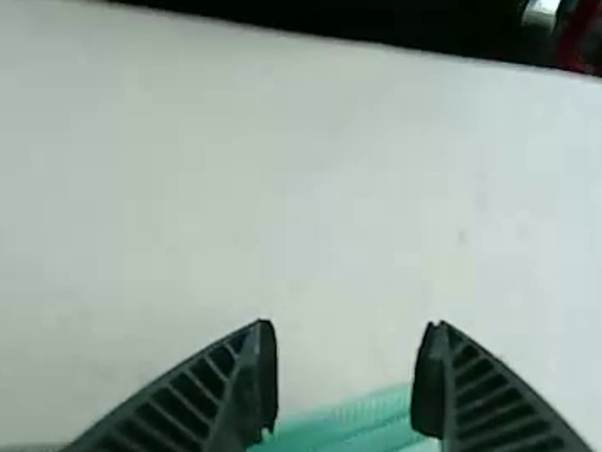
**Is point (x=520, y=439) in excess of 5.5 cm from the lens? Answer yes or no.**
Yes

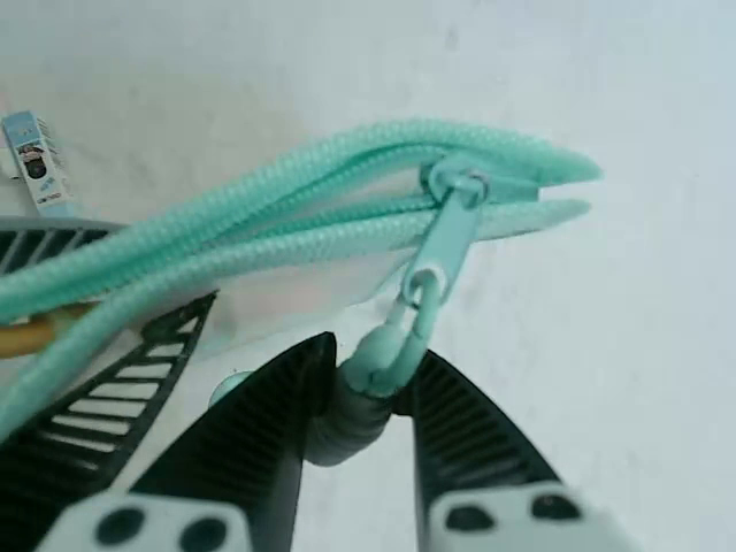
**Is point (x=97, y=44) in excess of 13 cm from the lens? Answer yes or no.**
Yes

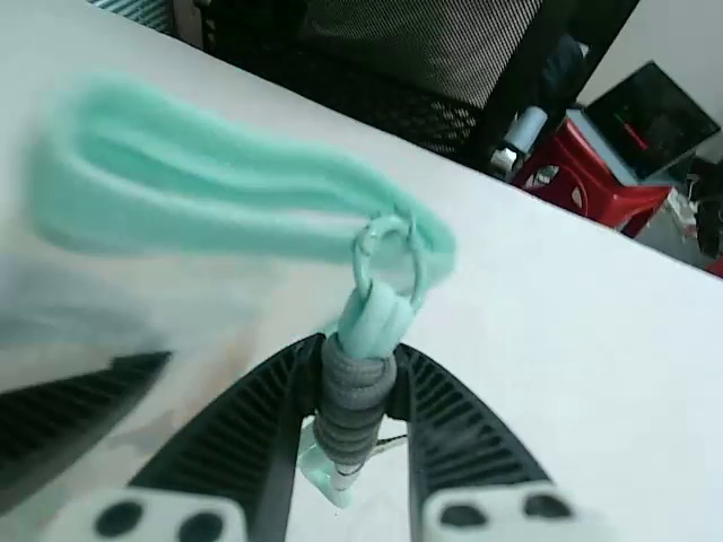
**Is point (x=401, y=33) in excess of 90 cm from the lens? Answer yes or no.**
No

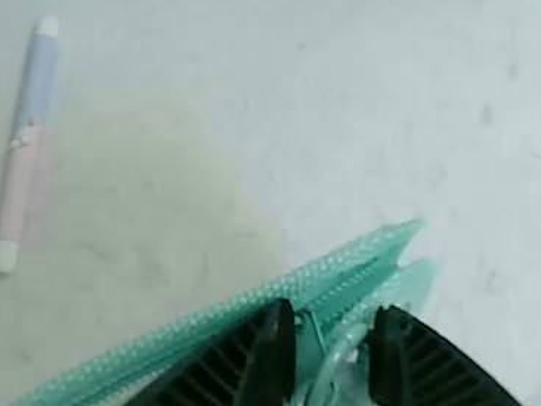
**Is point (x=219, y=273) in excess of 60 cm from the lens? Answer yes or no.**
No

